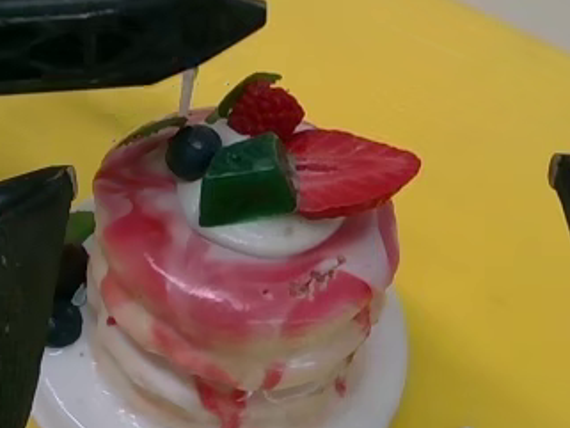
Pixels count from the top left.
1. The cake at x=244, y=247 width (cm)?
8 centimeters
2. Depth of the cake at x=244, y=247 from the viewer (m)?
0.16 meters
